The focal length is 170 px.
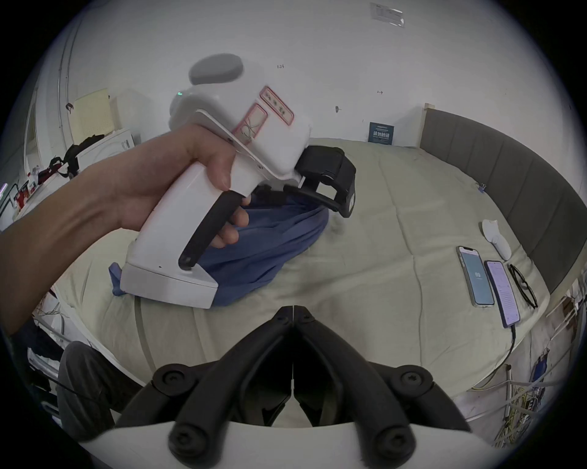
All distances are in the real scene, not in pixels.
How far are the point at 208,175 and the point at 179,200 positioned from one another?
2.7 cm

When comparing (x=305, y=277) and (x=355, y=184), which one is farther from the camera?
(x=355, y=184)

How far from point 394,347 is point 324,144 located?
834 mm

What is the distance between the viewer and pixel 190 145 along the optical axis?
3.73 inches

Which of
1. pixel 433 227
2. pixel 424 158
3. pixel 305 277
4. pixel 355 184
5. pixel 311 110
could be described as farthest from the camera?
pixel 311 110

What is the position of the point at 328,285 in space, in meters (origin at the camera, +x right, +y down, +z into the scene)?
(0.049, 0.071, 0.231)

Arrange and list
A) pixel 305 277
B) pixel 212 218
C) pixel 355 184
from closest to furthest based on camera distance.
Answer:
1. pixel 212 218
2. pixel 305 277
3. pixel 355 184

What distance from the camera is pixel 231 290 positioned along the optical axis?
0.209 meters

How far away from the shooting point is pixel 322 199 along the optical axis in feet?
0.709

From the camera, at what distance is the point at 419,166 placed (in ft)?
1.799

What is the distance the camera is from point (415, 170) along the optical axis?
516 mm

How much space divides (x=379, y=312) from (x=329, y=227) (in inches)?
6.89

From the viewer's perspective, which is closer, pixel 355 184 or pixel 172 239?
pixel 172 239

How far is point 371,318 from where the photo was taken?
19.1 centimetres

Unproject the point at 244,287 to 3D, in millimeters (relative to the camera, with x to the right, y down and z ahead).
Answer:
(-65, 70, 215)

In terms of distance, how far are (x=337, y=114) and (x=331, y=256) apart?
101.5 centimetres

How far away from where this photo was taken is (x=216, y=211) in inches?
4.95

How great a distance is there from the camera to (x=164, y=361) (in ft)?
0.459

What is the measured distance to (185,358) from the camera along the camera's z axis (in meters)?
0.149

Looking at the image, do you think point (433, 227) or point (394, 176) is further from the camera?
point (394, 176)

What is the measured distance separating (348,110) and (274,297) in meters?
1.122

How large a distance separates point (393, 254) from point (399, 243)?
0.117 ft

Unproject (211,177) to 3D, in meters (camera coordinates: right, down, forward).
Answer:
(-0.057, -0.040, 0.109)
